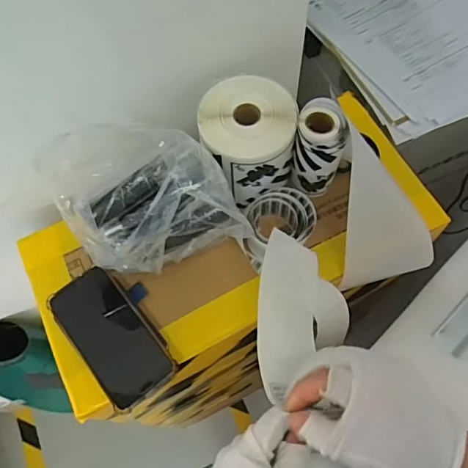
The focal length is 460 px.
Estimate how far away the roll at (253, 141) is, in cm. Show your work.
Endpoints: (243, 75), (243, 208)
Physical size ≈ 14.8 cm
Size in the image = 208 − 75 = 133 px
Distance from the camera = focal length × physical size ÷ size in the image = 460 × 14.8 ÷ 133 = 51.2 cm
